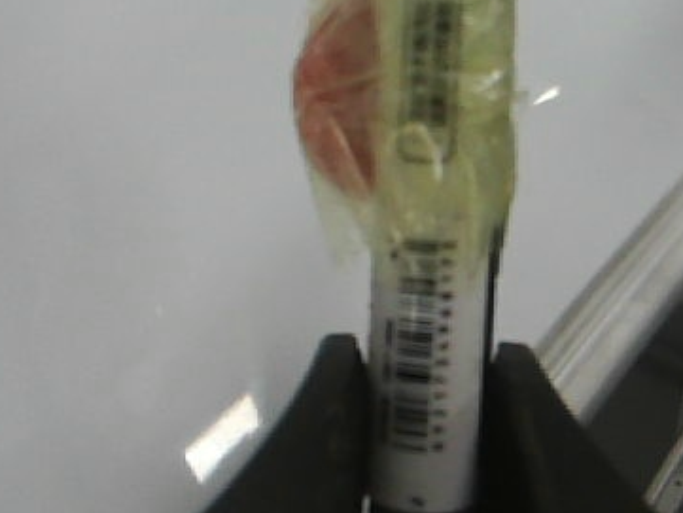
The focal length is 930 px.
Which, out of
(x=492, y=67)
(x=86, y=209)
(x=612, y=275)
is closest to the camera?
(x=492, y=67)

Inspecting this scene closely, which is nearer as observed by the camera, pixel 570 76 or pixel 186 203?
pixel 186 203

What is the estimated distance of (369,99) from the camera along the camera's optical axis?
101 mm

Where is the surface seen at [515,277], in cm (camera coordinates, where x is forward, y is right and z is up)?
(22.8, 4.3, -0.5)

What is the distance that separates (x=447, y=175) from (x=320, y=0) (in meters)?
0.031

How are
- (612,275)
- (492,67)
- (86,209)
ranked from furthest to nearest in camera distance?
(612,275) > (86,209) > (492,67)

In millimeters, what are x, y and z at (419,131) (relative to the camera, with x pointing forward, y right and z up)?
(97, 8, 13)

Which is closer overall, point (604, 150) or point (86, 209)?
point (86, 209)

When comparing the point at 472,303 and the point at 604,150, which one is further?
the point at 604,150

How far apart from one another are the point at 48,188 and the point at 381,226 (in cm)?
11.8

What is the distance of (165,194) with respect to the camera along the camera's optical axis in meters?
0.209

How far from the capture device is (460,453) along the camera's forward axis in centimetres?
10.6

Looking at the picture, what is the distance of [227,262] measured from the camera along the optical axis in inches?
8.26

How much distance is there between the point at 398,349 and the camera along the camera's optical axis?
4.06 inches

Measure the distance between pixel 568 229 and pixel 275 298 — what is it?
0.258 ft

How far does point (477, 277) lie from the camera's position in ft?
0.330

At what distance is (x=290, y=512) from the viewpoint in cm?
7.9

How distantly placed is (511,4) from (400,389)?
0.142ft

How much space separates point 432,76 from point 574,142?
6.51 inches

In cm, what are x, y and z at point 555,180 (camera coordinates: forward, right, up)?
(24.3, 5.7, 2.0)

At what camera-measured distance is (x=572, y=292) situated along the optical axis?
0.747ft

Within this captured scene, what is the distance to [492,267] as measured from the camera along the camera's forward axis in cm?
10.3
